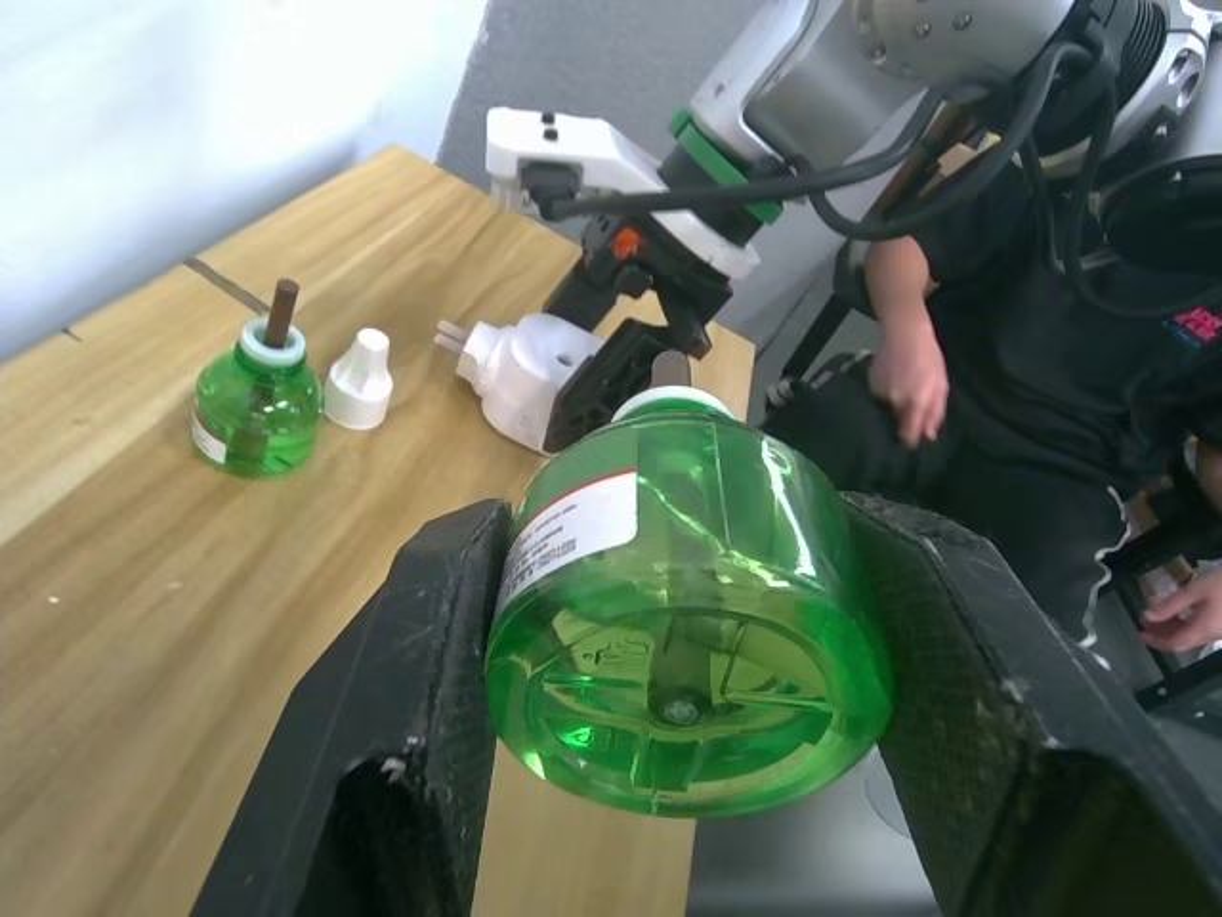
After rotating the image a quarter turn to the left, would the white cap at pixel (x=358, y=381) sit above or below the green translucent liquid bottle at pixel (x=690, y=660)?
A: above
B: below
B
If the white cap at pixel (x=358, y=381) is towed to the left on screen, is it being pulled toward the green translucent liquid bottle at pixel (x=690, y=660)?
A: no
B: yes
A
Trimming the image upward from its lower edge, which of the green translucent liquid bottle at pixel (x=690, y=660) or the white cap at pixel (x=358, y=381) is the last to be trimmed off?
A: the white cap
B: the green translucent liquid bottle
A
